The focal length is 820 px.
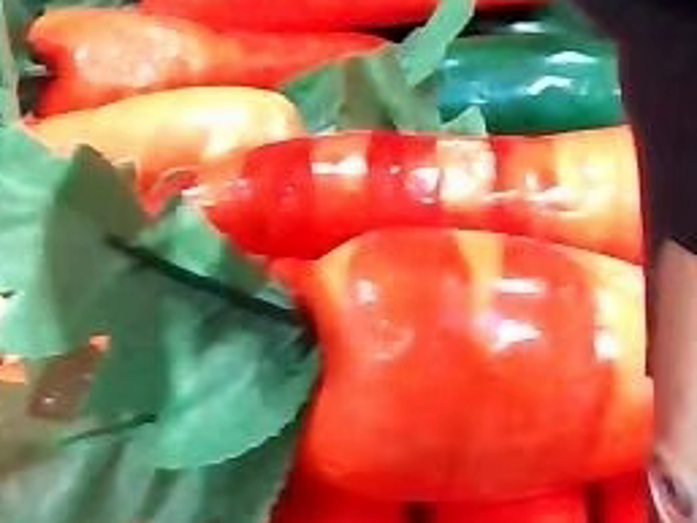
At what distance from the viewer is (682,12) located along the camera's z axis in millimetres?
58

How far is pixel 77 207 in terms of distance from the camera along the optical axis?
11.5cm

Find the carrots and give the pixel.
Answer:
(462, 369)

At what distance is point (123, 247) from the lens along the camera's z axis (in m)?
0.12

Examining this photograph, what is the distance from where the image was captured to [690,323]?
0.08 m

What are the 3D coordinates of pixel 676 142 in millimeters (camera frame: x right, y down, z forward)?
(28, -10, 67)

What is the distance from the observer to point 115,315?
11.6 centimetres

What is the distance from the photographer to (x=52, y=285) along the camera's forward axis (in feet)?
0.38

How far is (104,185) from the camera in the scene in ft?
0.37

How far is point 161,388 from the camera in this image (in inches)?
5.00
